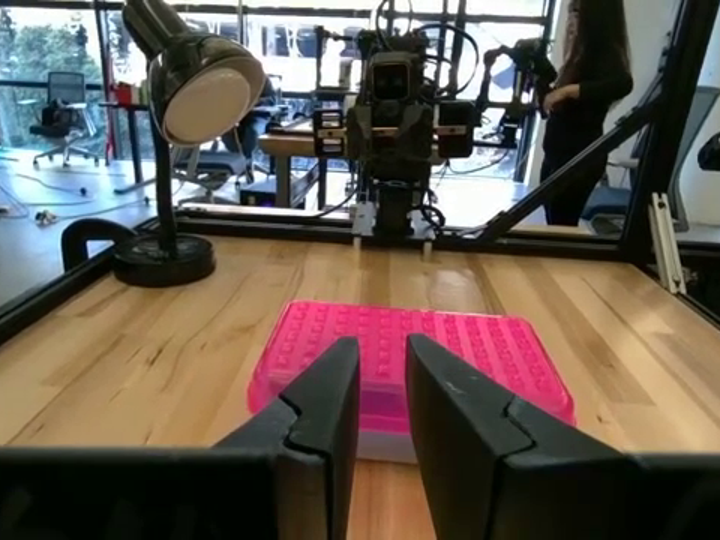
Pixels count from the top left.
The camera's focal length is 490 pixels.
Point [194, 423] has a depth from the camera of 0.35 m.
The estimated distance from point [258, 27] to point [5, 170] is 2.77 m.
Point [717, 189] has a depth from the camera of 3.68 m.
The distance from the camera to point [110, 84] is 4.38 m.
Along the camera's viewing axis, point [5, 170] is 4.43 m out.
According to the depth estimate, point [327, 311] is 0.40 m from the camera.
